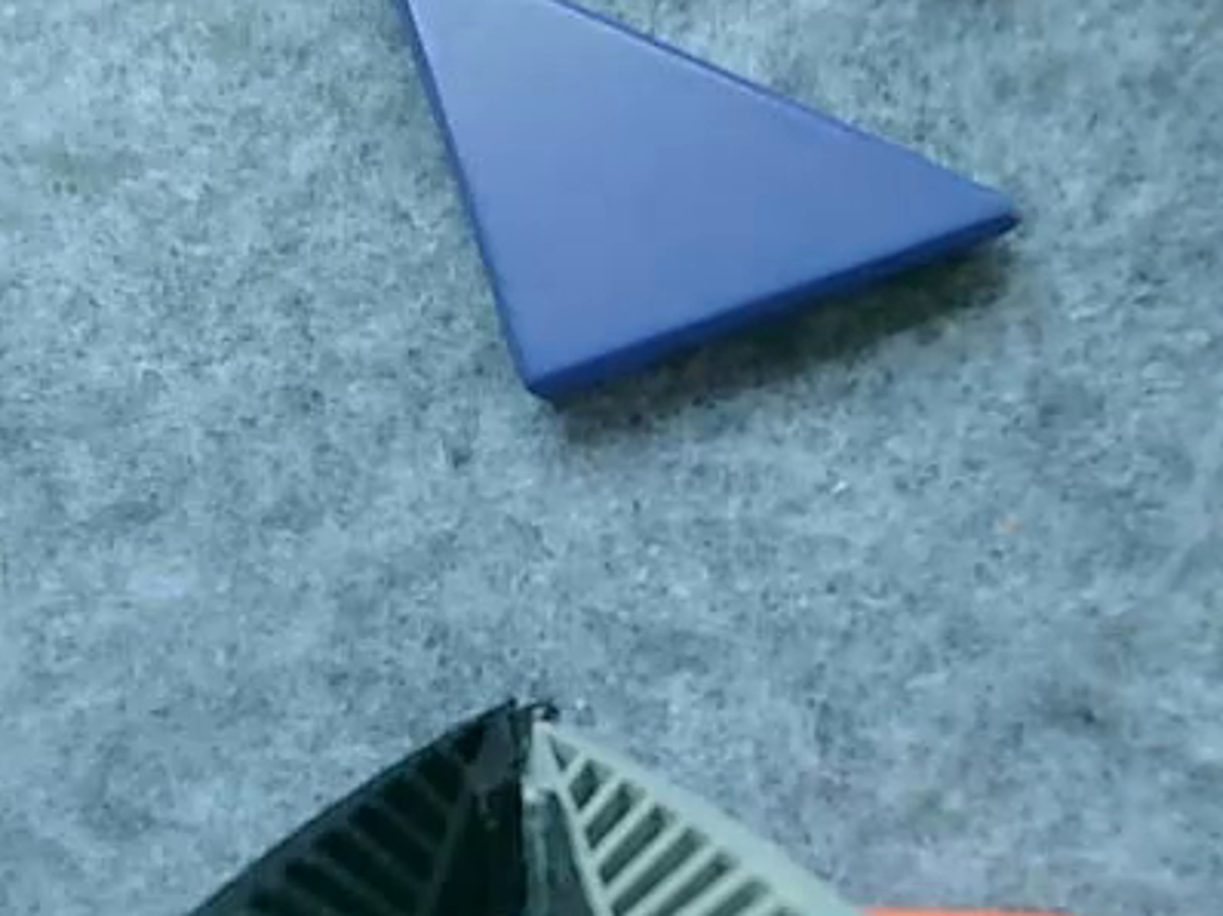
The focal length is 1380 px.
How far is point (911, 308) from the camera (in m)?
0.13
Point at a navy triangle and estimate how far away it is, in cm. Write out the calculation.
Pixel: (649, 189)
Opposite edges: (554, 398), (702, 63)
Size in the image = √((702 - 554)² + (398 - 63)²) = 366 px
Actual size ≈ 3.3 cm
Distance from the camera = focal length · actual size / size in the image = 1380 · 3.3 / 366 = 12.4 cm
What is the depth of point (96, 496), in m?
0.14
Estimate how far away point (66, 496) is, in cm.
13.9
